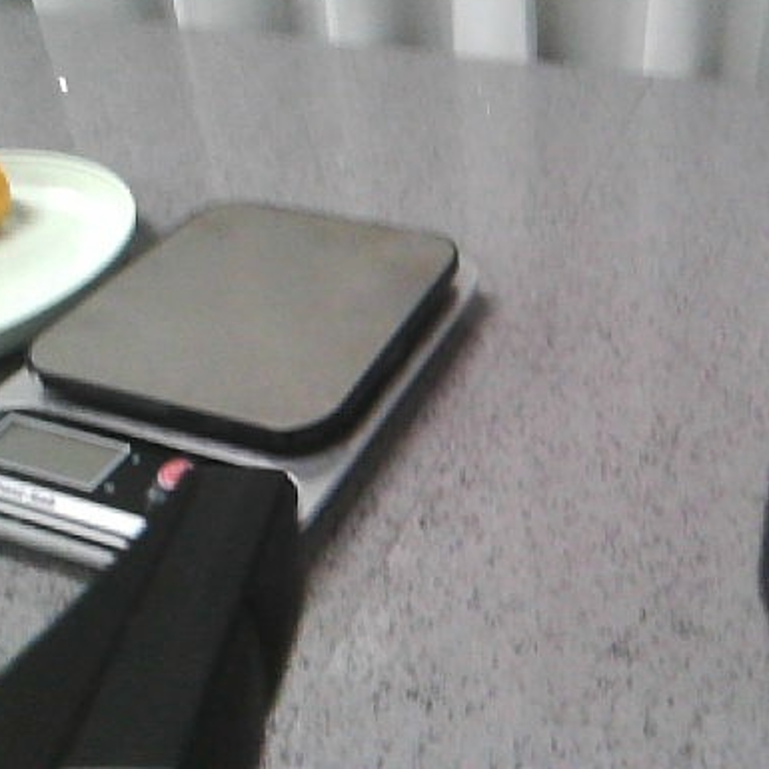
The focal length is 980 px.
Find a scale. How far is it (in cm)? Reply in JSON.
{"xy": [260, 340], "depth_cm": 38.6}
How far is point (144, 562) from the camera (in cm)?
8.9
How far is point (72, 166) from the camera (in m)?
0.54
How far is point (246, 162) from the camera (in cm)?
60.6
